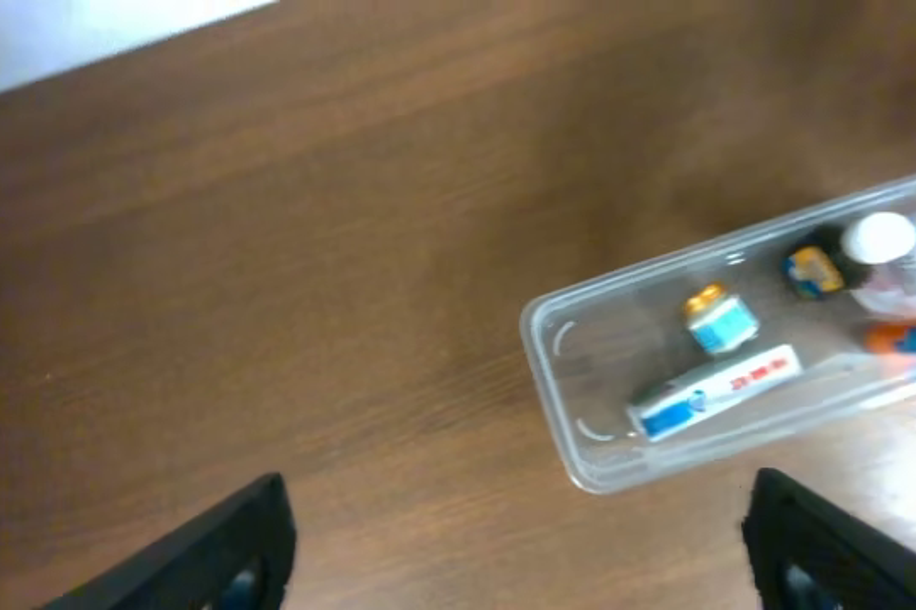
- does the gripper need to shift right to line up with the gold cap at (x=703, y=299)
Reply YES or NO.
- YES
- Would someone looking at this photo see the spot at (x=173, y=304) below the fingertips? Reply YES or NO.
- NO
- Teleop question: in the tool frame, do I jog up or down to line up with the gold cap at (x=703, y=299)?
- Down
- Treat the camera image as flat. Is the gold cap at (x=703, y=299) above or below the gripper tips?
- Above
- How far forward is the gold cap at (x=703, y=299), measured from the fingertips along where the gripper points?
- Roughly 31cm
